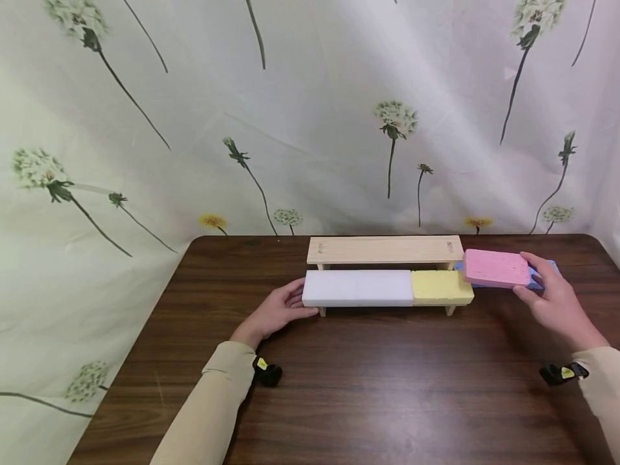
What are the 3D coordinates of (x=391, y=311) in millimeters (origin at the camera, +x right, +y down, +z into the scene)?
(160, 174, 594)

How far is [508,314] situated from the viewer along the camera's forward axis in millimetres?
556

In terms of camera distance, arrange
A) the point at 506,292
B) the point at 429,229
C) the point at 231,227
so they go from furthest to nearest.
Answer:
the point at 231,227 → the point at 429,229 → the point at 506,292

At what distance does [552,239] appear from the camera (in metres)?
0.681

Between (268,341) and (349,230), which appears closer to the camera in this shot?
(268,341)

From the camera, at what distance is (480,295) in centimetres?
59.9

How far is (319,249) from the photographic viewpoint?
597 millimetres

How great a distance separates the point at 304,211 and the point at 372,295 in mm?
271

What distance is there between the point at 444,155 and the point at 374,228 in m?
0.287

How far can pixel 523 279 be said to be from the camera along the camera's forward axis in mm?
467

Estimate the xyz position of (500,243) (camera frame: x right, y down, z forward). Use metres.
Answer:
(0.480, 0.032, 0.719)

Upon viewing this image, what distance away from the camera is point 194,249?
2.645 ft

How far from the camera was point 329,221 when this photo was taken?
2.417 feet

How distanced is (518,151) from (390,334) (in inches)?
17.25

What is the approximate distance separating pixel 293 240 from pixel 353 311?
258mm

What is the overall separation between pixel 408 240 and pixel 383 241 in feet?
0.160

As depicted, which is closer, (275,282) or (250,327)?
(250,327)

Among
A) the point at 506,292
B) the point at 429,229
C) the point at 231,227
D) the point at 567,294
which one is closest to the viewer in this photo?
the point at 567,294

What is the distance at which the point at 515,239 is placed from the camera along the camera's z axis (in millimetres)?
720

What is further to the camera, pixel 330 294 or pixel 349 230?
pixel 349 230

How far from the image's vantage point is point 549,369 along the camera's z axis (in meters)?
0.413

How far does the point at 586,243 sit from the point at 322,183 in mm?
650

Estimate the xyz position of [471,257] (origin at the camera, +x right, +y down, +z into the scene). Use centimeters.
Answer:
(28.4, 5.0, 51.2)
